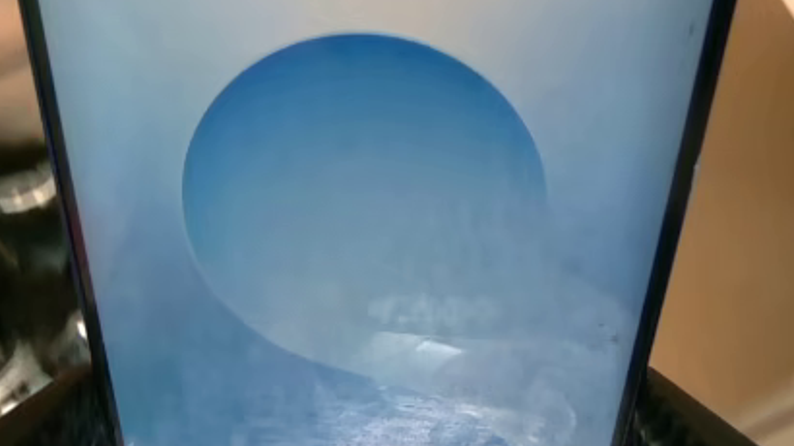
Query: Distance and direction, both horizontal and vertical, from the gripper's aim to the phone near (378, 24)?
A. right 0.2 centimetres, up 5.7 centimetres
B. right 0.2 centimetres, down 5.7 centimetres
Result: A
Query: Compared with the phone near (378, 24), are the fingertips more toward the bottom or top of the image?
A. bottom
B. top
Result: A
